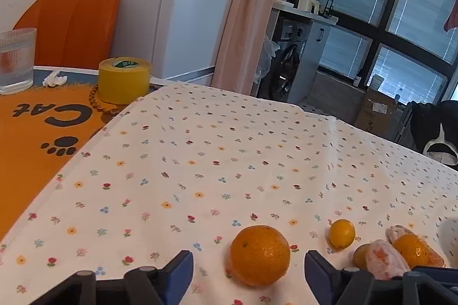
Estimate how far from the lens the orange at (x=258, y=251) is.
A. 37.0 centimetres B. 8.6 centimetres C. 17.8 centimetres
C
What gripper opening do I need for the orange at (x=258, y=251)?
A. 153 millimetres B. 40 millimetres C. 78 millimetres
B
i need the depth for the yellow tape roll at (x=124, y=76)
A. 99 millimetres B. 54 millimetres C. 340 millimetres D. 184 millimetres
C
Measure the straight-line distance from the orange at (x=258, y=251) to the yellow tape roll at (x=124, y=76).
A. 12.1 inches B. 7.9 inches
A
